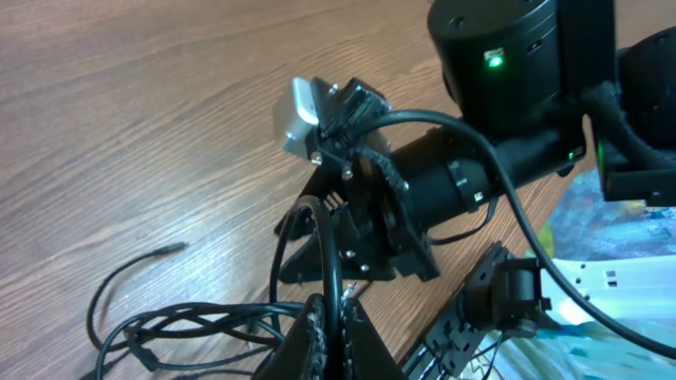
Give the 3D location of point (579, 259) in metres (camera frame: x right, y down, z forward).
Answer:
(0.661, 0.189, 0.935)

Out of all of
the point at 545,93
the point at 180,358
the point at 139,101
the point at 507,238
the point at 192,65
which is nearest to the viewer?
the point at 545,93

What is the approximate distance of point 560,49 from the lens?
0.480 ft

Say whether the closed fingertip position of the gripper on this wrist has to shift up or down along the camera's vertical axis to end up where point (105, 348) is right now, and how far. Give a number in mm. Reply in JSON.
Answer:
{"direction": "down", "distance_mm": 132}

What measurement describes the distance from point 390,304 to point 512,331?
164 mm

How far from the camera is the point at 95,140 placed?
0.44 m

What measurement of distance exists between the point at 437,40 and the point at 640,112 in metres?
0.11

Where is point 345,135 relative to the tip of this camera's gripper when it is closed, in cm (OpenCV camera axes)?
(0.4, -6.0, 6.8)

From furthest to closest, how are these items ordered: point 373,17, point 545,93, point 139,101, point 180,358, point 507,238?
point 373,17 > point 507,238 > point 139,101 > point 180,358 > point 545,93

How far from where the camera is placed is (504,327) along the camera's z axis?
40.8 centimetres

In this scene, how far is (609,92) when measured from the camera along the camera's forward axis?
0.16 metres

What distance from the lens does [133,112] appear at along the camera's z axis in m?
0.48

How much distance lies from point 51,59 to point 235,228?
34.3 centimetres

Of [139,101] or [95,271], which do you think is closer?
[95,271]

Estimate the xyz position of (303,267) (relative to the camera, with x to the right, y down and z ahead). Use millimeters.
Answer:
(-24, 52, 232)

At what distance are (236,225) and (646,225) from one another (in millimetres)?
955

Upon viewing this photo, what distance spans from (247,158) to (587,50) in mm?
442

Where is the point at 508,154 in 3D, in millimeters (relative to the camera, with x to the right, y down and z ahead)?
(95, -20, 191)

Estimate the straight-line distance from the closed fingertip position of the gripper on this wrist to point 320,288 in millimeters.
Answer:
392

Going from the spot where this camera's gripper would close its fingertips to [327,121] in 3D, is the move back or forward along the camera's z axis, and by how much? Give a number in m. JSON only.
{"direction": "forward", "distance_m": 0.066}

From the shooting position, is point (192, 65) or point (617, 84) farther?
point (192, 65)

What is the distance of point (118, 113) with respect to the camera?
469 millimetres

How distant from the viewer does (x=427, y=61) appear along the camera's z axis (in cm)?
78.3

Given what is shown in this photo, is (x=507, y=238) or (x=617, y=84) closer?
(x=617, y=84)

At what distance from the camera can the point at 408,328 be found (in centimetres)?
49.7

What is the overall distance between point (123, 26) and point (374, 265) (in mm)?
561

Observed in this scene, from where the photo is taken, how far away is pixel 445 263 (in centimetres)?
56.9
